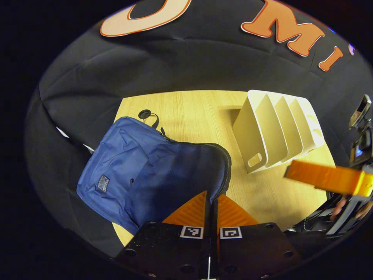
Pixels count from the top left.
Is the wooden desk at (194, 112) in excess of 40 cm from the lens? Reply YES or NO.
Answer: YES
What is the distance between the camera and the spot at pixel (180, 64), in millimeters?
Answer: around 395 mm
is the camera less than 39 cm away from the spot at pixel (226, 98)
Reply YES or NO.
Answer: NO
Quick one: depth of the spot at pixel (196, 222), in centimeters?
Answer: around 7.7 cm
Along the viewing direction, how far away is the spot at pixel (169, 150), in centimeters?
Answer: around 33.2 cm
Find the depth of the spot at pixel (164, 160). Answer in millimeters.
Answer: around 321 mm
